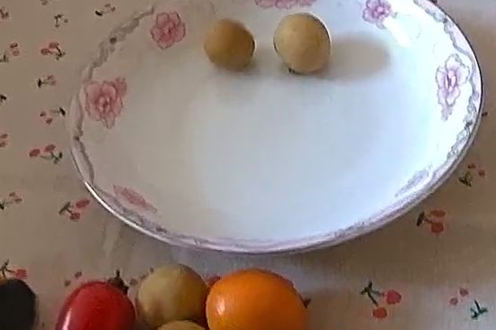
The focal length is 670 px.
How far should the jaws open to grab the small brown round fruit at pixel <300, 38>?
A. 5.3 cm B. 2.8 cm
B.

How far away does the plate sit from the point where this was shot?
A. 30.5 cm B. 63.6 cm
A.

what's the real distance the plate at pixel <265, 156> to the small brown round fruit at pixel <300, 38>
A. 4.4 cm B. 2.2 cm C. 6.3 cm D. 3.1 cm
C.

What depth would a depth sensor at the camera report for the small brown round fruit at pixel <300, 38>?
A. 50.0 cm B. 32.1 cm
B.

